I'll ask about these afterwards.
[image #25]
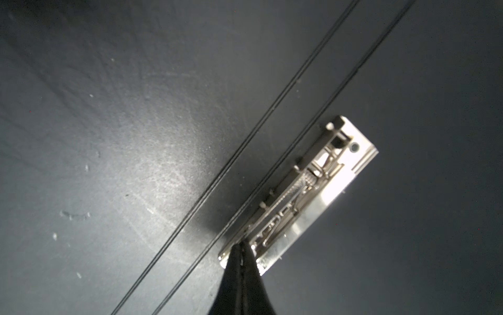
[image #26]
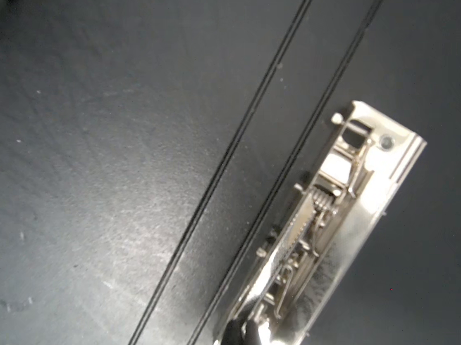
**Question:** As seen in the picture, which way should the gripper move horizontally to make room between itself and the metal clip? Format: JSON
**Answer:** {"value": "left"}

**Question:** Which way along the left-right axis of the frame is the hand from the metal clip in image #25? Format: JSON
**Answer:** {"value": "left"}

